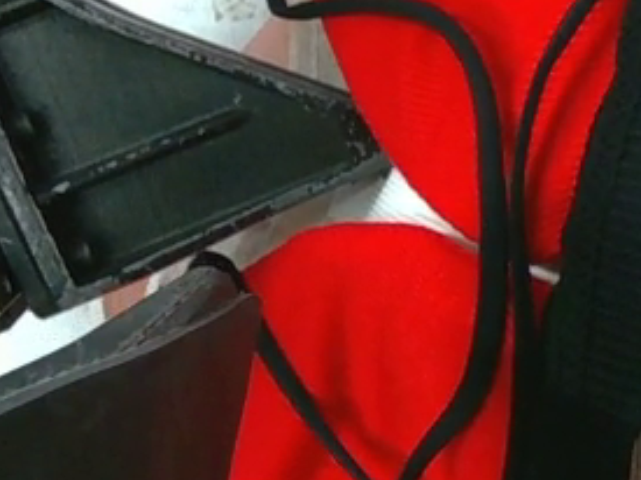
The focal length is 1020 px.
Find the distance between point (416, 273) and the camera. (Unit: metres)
about 0.197 m

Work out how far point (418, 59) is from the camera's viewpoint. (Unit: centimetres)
about 20.5 cm

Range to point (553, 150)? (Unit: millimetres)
about 172 mm

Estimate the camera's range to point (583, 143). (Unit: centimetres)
about 16.4 cm

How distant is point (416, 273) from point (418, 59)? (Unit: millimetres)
about 44 mm

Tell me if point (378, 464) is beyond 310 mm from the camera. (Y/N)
N

